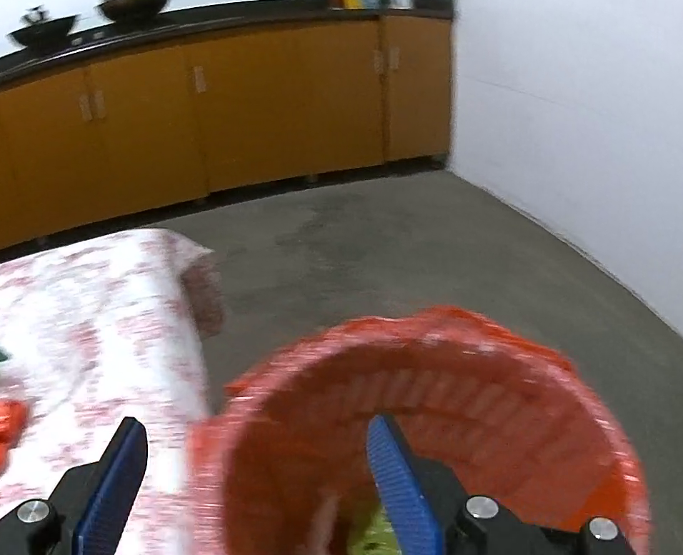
The spot at pixel x=169, y=236 and the spot at pixel x=253, y=180: which is further from the camera?
=> The spot at pixel x=253, y=180.
What distance separates the spot at pixel x=537, y=474 from the camera (feet)?
=> Roughly 1.0 feet.
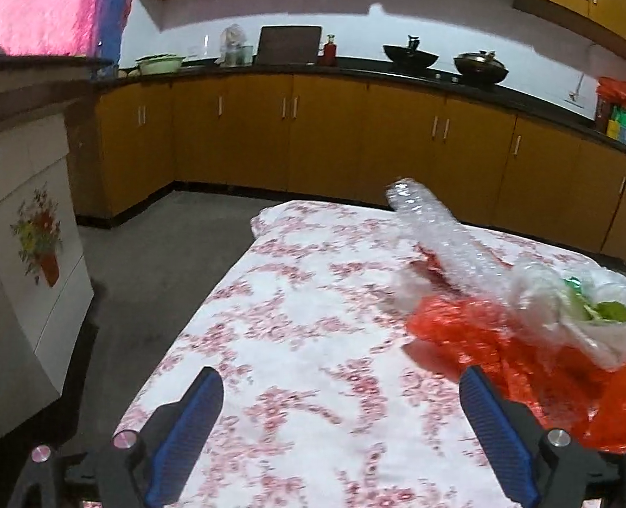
The spot at pixel x=97, y=457 and the spot at pixel x=163, y=181: which is further from the camera?
=> The spot at pixel x=163, y=181.
What distance separates the spot at pixel x=298, y=54 from the camera (feet)?
=> Roughly 6.1 feet.
